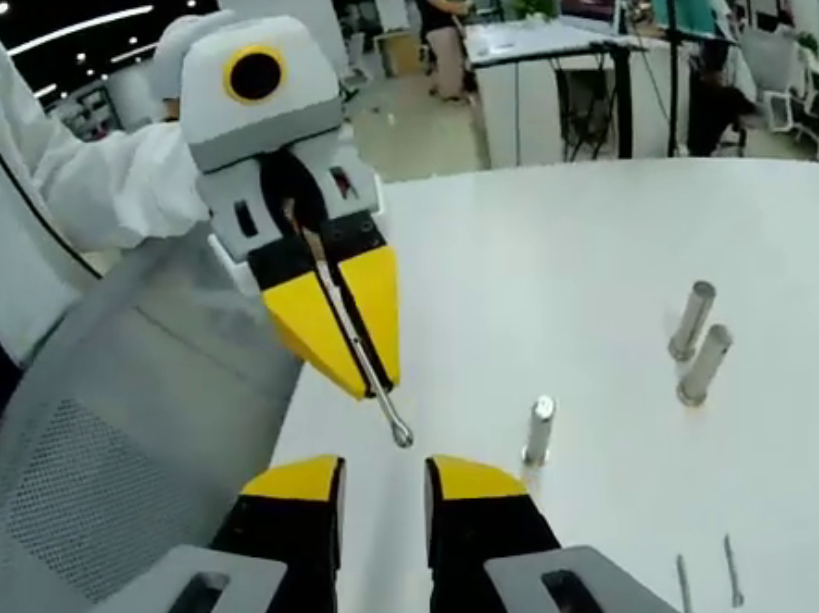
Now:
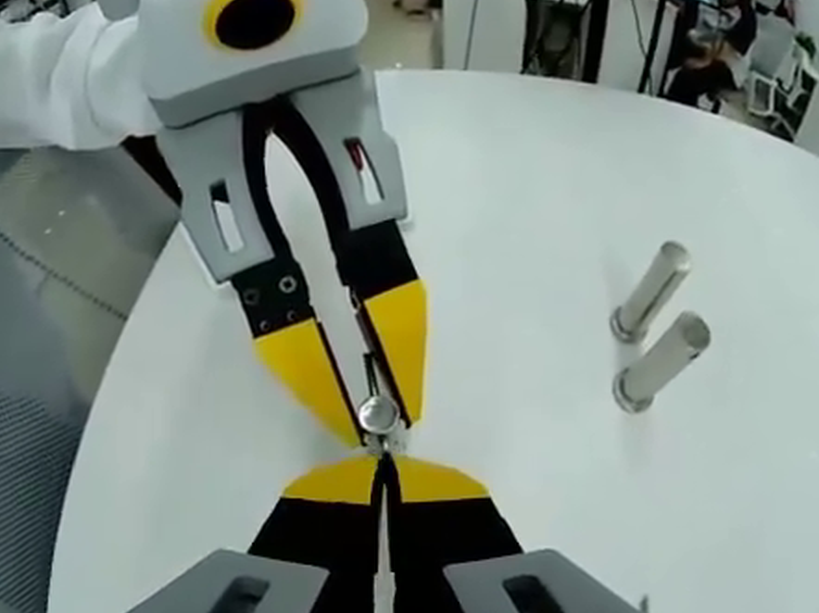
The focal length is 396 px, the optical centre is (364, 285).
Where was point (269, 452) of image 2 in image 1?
hidden
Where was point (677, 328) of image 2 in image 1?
[710, 336]
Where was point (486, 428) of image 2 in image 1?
[594, 433]
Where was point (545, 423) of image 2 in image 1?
[633, 424]
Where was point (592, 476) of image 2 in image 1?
[671, 455]
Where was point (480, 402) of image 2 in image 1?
[587, 417]
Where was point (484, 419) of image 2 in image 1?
[592, 428]
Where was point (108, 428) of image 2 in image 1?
hidden
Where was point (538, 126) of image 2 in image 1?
[593, 208]
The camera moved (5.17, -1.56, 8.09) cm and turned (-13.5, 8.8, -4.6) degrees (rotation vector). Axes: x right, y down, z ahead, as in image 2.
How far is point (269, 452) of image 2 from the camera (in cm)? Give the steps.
Same point in image 1: hidden, so can't triangulate
Depth ~ 17.9 cm
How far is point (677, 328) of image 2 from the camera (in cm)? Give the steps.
Same point in image 1: (710, 336)
Lens distortion: too large to triangulate
Depth ~ 12.7 cm
